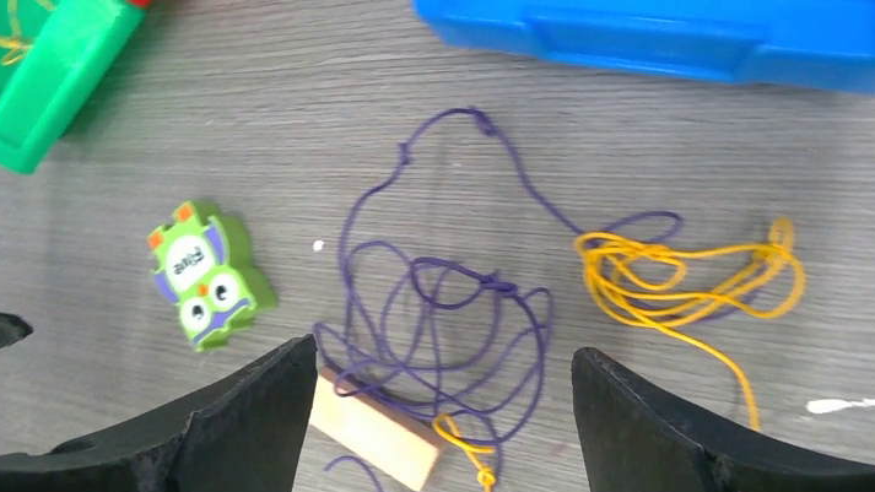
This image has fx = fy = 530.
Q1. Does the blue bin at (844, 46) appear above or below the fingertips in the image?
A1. Above

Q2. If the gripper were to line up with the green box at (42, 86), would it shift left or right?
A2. Left

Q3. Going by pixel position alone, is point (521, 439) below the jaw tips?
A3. Yes

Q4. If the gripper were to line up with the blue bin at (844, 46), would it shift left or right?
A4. Right

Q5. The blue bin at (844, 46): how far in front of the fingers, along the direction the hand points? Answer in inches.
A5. 2.4 inches

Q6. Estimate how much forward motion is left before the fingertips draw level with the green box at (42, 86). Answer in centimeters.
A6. 17.7 centimeters

